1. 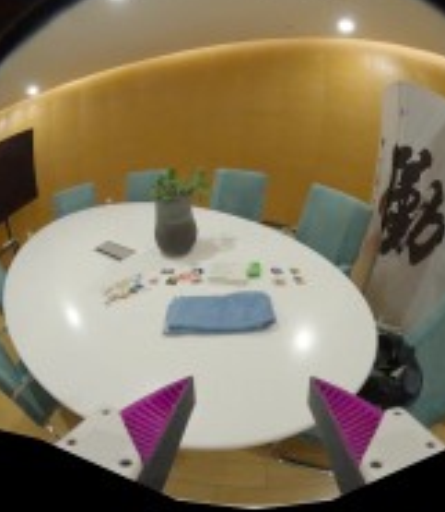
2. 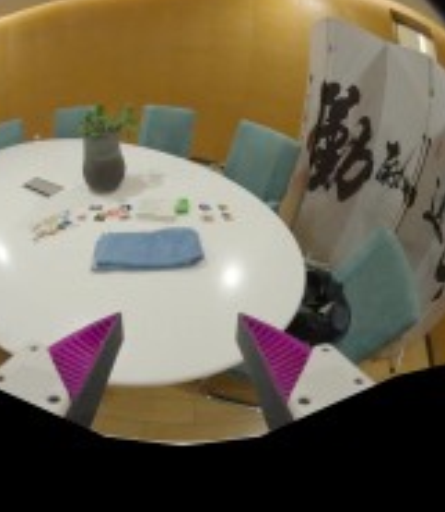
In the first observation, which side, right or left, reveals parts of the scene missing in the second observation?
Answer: left
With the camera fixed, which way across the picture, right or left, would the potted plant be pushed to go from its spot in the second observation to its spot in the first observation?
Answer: right
